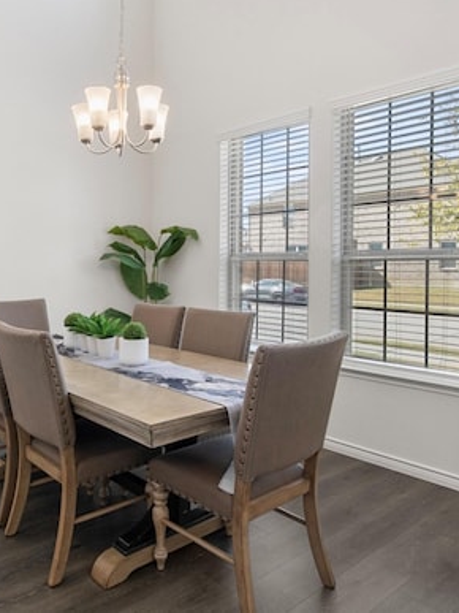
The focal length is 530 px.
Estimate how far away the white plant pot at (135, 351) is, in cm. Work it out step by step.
Opposite edges: (118, 351), (149, 351)
True size: about 15.6 cm
Size in the image = 149 - 118 = 31 px
Distance = focal length * true size / size in the image = 530 * 15.6 / 31 = 266.7 cm
